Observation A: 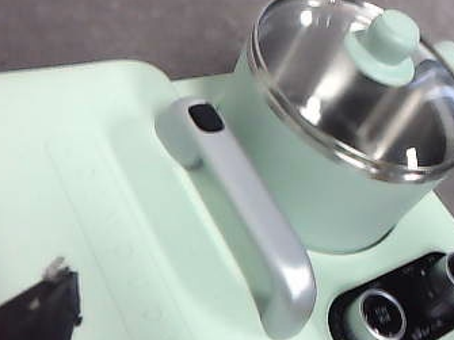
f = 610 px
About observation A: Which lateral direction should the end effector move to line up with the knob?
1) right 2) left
1) right
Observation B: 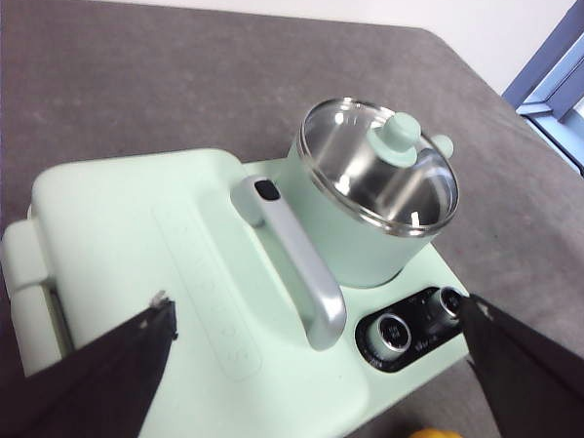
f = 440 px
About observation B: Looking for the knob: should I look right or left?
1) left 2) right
2) right
